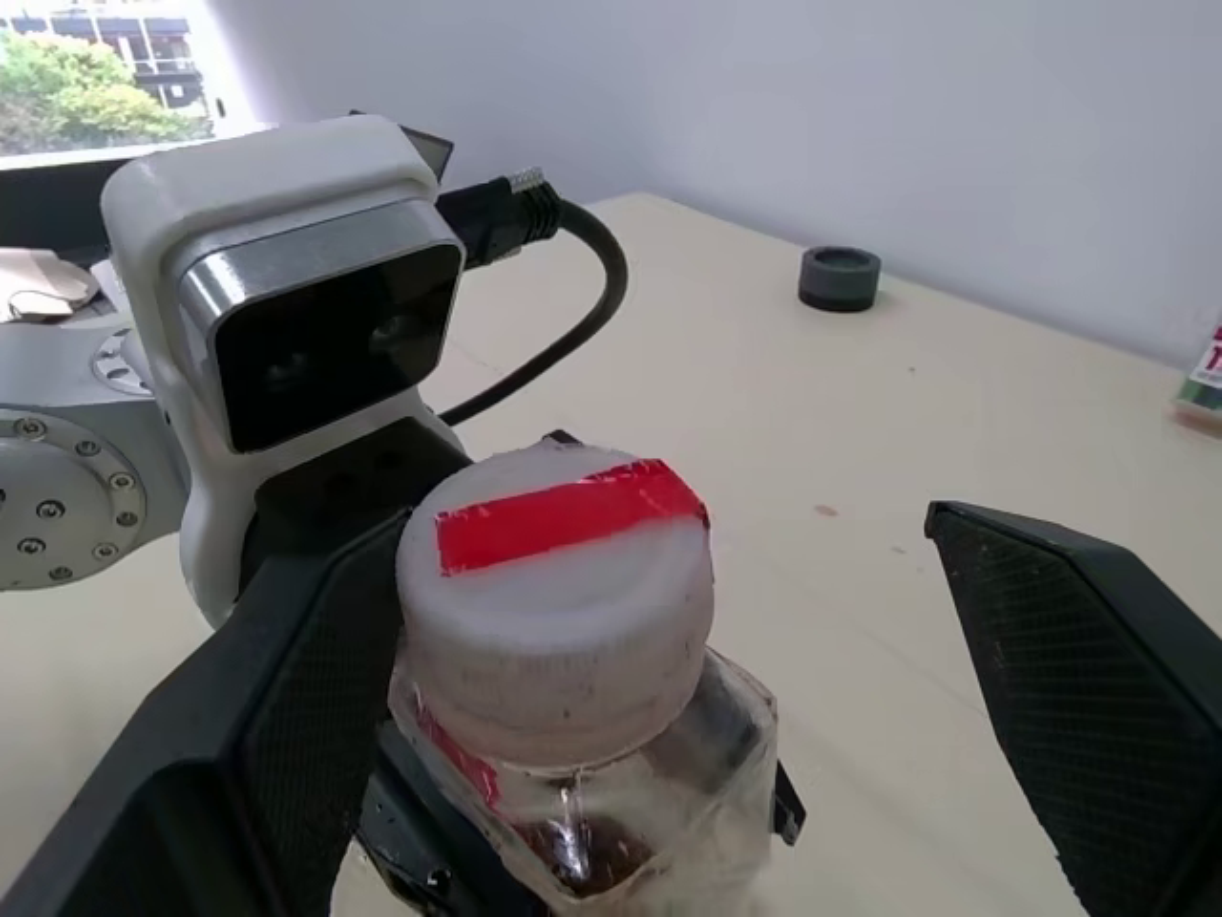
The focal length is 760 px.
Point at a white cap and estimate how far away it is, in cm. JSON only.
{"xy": [558, 658], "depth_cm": 8.6}
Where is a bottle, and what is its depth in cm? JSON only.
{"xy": [566, 705], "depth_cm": 8.9}
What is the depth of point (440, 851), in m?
0.119
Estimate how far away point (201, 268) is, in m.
0.107
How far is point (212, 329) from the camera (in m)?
0.106
